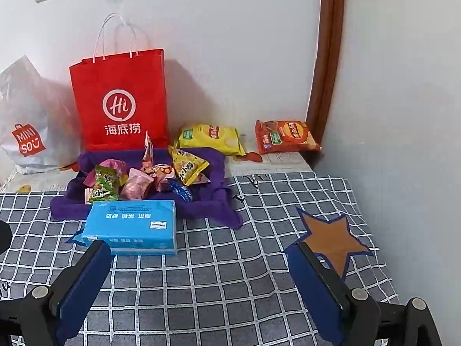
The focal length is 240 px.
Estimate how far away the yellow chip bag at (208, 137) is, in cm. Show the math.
Physical span ≈ 16.5 cm
Edges: (179, 133), (239, 143)
Span in the image = sqrt((239 - 179)^2 + (143 - 133)^2) = 61 px
Depth = focal length * physical span / span in the image = 240 * 16.5 / 61 = 64.9 cm
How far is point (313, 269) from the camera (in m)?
0.088
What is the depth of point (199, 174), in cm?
51.0
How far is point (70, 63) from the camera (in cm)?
54.4
